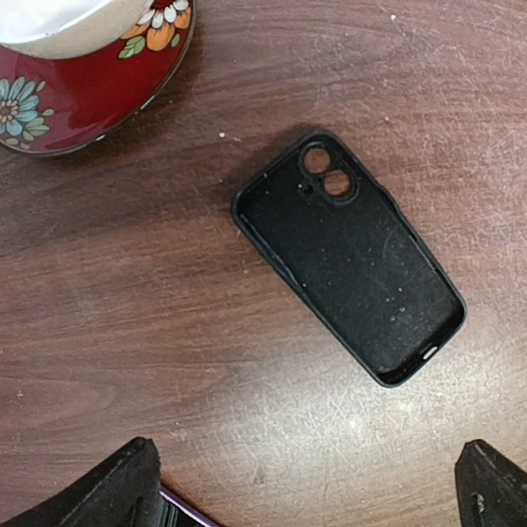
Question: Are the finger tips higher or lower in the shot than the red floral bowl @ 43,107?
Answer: lower

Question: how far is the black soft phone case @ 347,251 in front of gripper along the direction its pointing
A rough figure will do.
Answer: around 5 inches

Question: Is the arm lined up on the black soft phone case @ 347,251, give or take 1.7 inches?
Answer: yep

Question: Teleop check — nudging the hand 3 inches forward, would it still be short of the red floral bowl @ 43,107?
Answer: yep

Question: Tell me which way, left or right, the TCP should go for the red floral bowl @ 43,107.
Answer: left

